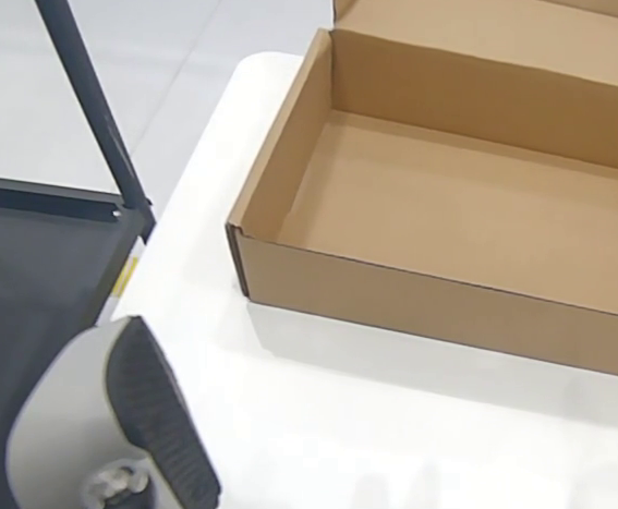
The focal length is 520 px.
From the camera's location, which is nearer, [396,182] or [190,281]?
[190,281]

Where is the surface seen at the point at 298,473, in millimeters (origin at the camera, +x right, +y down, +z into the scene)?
(-7, 115, 265)

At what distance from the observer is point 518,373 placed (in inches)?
11.71

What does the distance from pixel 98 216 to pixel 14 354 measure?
169 mm

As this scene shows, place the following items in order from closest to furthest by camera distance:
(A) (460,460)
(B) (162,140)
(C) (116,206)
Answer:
(A) (460,460) → (C) (116,206) → (B) (162,140)

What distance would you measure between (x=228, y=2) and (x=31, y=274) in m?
1.465

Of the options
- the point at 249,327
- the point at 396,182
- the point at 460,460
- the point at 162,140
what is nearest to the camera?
the point at 460,460

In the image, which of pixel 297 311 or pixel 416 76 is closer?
pixel 297 311

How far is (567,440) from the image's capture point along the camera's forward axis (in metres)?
0.270

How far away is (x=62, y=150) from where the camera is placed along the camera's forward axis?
52.12 inches

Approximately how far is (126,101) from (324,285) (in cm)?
130.3

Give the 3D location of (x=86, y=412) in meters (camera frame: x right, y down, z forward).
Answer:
(-0.037, 0.026, 0.088)

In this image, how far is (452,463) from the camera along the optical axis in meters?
0.266

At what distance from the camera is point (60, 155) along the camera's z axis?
131.5 centimetres

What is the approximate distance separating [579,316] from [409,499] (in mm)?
132

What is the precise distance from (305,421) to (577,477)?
0.507ft

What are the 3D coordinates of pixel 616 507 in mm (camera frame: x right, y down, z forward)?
(165, 135, 246)

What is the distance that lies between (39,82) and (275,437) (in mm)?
1474

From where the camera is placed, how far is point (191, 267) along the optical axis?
0.354m

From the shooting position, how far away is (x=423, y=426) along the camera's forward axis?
28.0 centimetres

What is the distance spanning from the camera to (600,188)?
16.01 inches

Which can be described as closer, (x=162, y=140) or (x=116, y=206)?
(x=116, y=206)

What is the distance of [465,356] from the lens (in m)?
0.306
